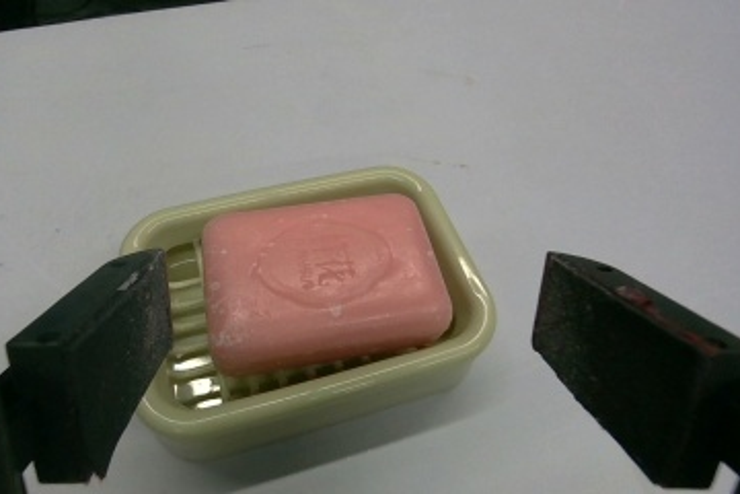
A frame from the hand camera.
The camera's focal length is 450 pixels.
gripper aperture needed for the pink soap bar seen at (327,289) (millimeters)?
Approximately 51 mm.
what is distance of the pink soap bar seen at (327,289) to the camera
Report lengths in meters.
Its depth is about 0.138 m.
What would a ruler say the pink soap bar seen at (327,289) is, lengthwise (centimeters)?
Around 7.5 cm long.
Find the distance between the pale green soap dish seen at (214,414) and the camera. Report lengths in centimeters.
I'd say 13.0 cm.
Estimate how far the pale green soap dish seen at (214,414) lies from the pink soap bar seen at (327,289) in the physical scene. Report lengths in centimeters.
Somewhere around 5.0 cm.
